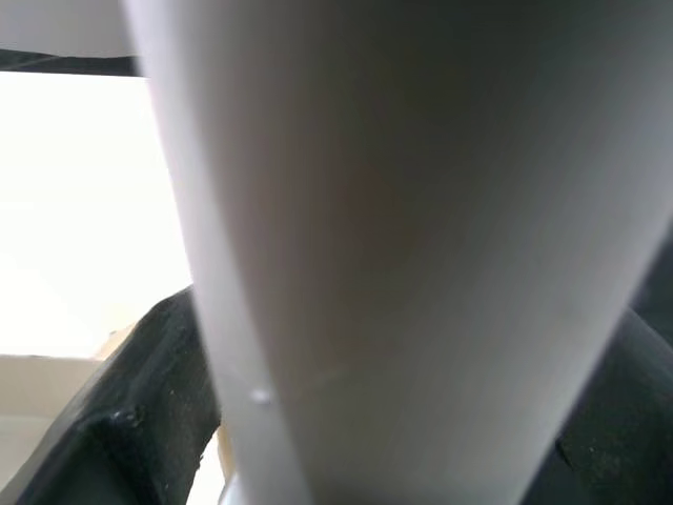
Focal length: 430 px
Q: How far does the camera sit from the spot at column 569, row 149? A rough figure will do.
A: Approximately 6cm
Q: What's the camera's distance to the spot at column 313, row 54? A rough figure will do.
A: Approximately 5cm
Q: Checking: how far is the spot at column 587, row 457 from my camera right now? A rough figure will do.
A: Approximately 7cm
